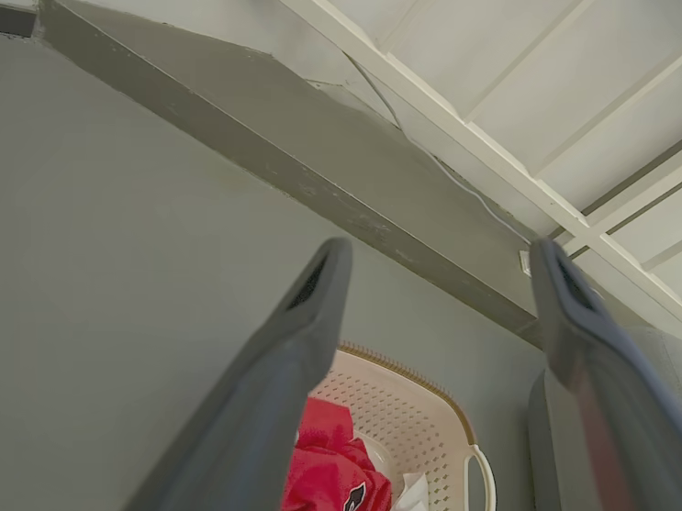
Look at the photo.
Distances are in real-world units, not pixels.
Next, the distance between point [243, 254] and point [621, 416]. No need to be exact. ~67 cm
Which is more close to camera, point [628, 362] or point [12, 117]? point [628, 362]
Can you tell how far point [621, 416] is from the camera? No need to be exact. ~6 cm
